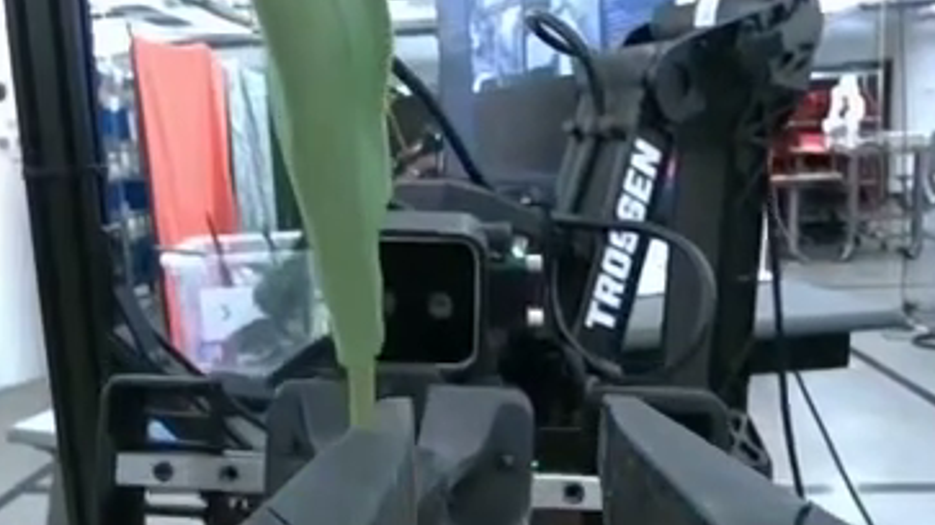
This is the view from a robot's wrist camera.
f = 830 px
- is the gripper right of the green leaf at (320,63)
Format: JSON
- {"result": true}
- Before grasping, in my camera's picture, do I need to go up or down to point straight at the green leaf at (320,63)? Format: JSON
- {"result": "up"}
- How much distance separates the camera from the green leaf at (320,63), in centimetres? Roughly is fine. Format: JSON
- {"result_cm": 9}
